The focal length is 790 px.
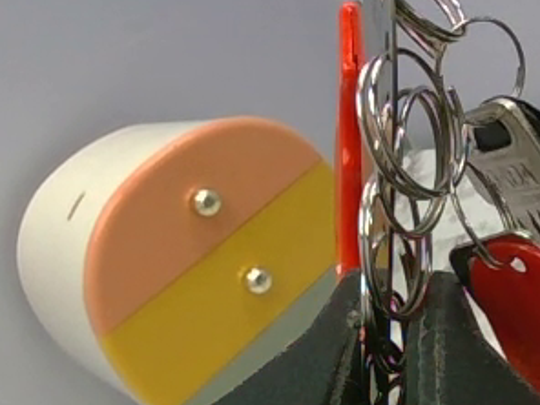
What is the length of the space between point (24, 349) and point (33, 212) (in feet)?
0.412

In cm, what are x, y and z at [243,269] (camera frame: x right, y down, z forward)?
(-1.7, 5.0, 61.6)

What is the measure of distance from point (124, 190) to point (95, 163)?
88 millimetres

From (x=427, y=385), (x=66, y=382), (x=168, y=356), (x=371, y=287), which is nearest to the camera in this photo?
(x=427, y=385)

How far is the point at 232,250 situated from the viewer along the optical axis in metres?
0.610

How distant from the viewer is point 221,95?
0.863 metres

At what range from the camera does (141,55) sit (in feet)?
2.624

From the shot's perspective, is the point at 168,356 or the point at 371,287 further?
the point at 168,356

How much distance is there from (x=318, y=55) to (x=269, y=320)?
42.6cm

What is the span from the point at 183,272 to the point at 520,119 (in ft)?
1.572

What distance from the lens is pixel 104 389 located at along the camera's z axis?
30.70 inches

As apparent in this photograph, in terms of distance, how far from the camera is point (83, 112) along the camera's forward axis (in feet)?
2.497

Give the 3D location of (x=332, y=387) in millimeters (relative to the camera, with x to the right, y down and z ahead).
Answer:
(7, 21, 90)

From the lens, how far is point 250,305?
2.034 ft

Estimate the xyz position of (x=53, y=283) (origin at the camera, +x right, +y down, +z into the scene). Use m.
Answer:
(-0.155, 0.060, 0.632)

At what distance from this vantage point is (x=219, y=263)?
605mm

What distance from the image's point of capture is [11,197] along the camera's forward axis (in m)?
0.722

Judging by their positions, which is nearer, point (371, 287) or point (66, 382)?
point (371, 287)

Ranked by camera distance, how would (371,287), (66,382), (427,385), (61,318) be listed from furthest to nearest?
(66,382)
(61,318)
(371,287)
(427,385)

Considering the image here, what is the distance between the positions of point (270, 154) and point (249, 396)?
538 mm

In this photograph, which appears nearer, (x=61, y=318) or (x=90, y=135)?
(x=61, y=318)

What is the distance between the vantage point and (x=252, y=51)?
0.891 metres

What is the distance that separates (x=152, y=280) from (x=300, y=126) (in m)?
0.399
